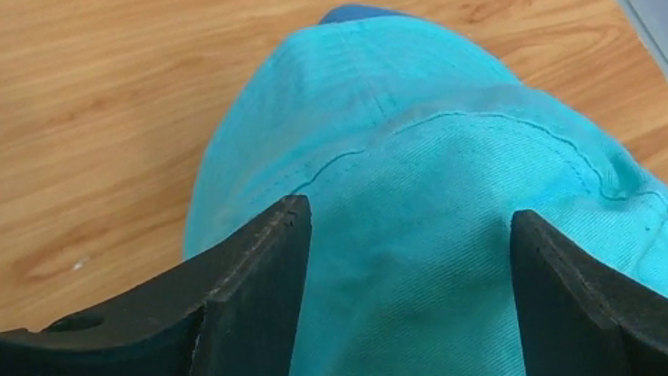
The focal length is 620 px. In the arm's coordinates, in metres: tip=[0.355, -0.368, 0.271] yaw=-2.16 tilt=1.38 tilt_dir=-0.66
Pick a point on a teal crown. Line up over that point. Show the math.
Teal crown: at (439, 207)
Going straight down, the gripper lands at: (399, 227)
Error right in the picture ≈ 0.009 m
Error up in the picture ≈ 0.006 m
Picture right, in the arm's axes = (cos(yaw), sin(yaw)) = (cos(-2.16), sin(-2.16)) = (-0.556, -0.831)
Picture up, in the arm's axes = (-sin(yaw), cos(yaw)) = (0.831, -0.556)
Move = error right · picture right + error up · picture up = 0.009 · (-0.556, -0.831) + 0.006 · (0.831, -0.556) = (0.000, -0.011) m
Goal = tip + move = (0.355, -0.368) + (0.000, -0.011) = (0.355, -0.379) m
Length of the move = √(0.000² + (-0.011)²) = 0.011 m
Lined up already (within 0.02 m)? 0.011 < 0.02, so yes
